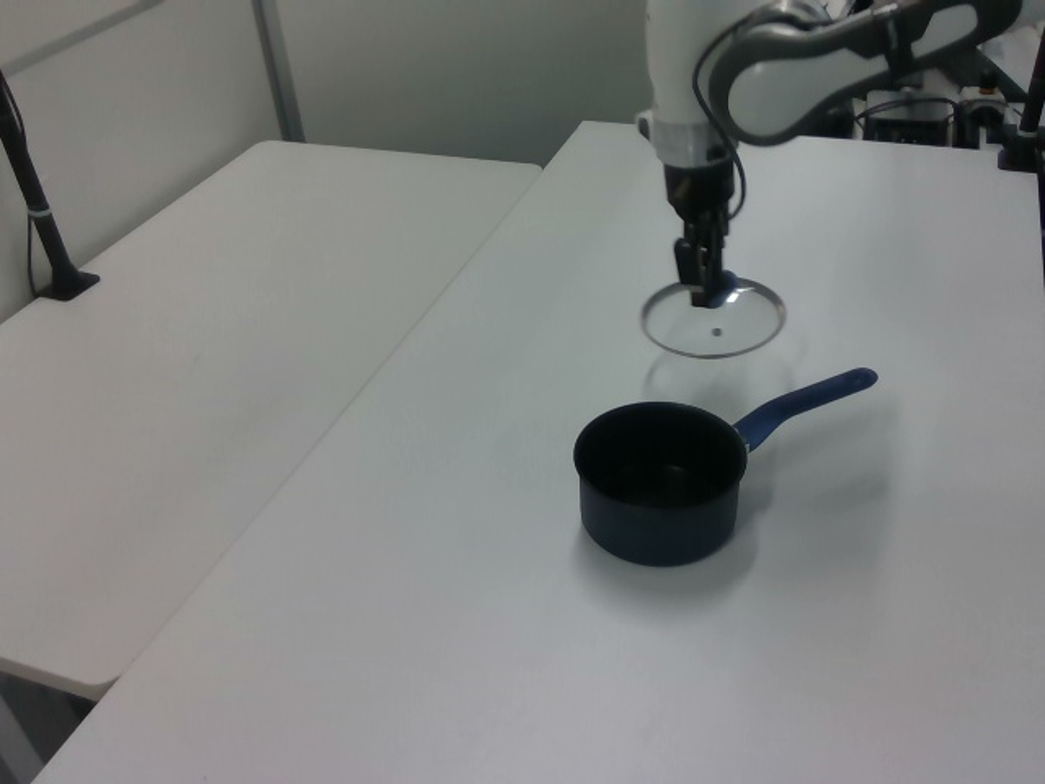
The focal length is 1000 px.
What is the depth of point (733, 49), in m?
0.89
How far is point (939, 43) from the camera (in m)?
0.83
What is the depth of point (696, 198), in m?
1.06
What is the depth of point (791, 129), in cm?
89.3
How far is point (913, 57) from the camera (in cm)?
83.9
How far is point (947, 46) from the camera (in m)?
0.83
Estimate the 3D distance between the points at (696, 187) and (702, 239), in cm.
6.4
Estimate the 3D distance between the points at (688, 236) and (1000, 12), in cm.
36.4
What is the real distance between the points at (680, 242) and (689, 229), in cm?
2.4
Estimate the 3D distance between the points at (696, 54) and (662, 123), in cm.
8.3
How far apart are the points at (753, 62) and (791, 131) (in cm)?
7.2
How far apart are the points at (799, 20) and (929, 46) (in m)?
0.13
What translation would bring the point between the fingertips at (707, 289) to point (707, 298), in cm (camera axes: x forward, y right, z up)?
-3.5, -0.7, -1.3
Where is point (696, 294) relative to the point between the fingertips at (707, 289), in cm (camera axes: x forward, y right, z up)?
-4.0, -2.0, -1.0
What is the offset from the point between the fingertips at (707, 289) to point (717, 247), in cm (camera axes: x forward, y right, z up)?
-0.7, 1.0, 4.9
